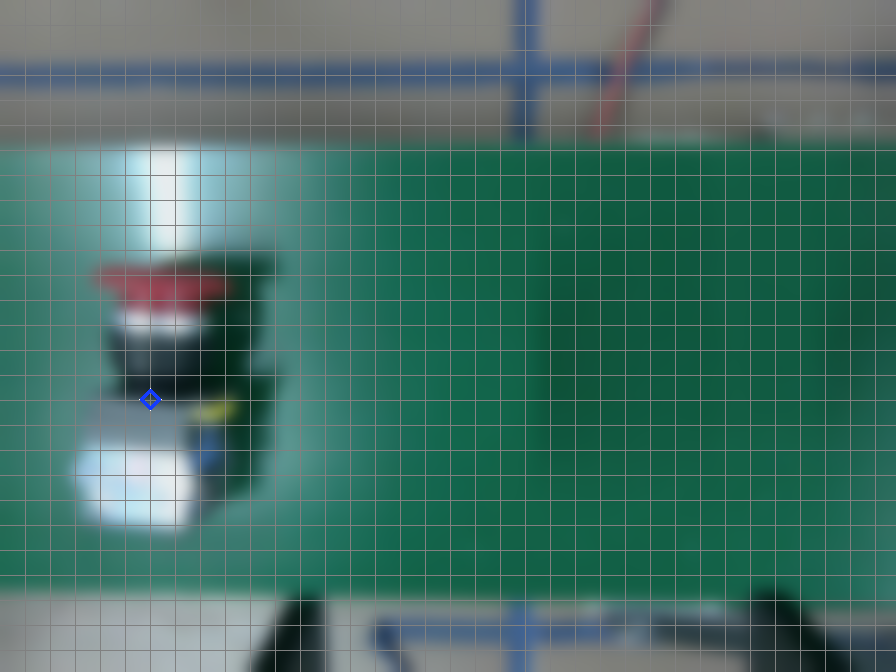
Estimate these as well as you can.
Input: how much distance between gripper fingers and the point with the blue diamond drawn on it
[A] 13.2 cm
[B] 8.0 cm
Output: [A] 13.2 cm
